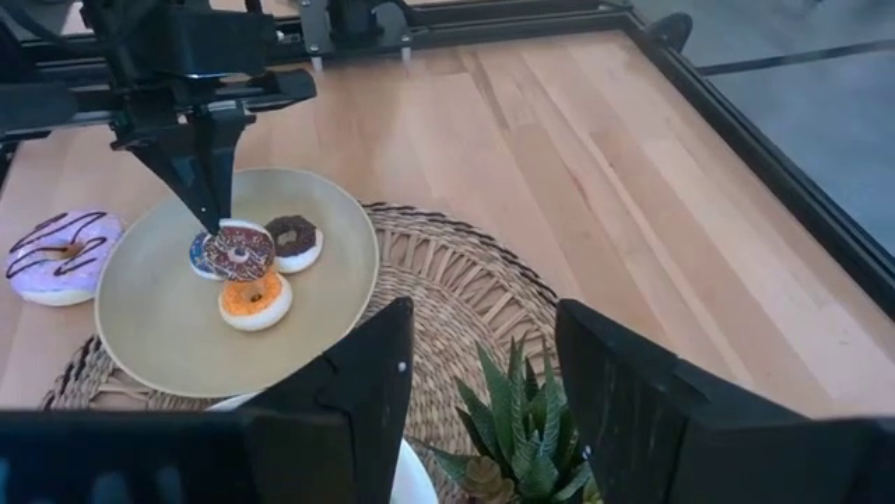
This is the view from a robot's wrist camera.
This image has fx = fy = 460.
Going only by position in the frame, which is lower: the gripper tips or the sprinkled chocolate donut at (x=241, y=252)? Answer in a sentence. The gripper tips are lower in the frame.
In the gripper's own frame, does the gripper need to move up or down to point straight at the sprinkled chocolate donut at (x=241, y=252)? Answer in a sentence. In the end effector's frame, the vertical direction toward the sprinkled chocolate donut at (x=241, y=252) is down.
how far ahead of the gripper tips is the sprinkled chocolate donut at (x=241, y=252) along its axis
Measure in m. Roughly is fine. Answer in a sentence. Only counting the approach direction, the sprinkled chocolate donut at (x=241, y=252) is forward of the fingertip plane by 0.21 metres.
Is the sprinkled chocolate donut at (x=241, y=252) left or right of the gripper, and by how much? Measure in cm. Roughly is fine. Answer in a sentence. The side-to-side move that centers the gripper on the sprinkled chocolate donut at (x=241, y=252) is 16 centimetres left.
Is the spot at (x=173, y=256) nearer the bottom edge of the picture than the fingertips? No.
